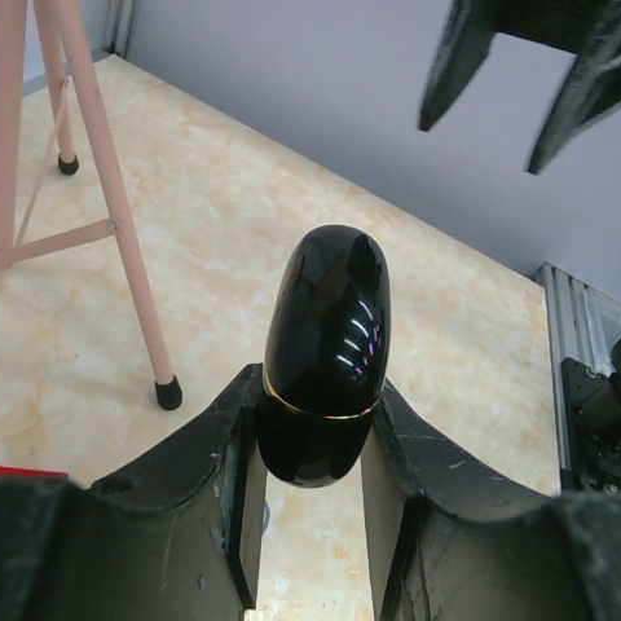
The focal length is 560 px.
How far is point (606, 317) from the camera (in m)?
0.83
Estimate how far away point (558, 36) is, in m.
0.23
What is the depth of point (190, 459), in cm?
8.4
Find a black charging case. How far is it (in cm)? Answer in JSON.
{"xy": [325, 349], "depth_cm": 10.3}
